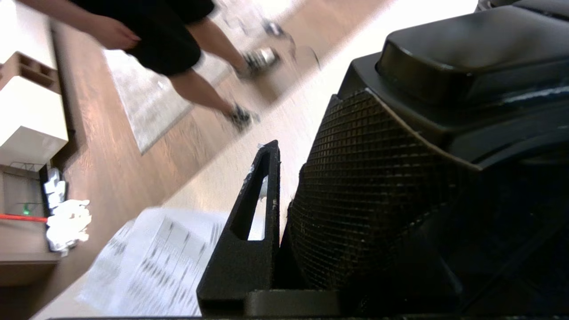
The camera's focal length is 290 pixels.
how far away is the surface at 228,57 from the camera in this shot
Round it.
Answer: About 5 ft
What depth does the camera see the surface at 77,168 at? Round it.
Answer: About 7 ft
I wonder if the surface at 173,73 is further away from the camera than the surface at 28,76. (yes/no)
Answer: No
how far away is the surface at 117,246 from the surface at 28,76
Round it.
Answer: About 7 ft
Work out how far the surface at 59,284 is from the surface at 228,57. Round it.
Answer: About 6 ft
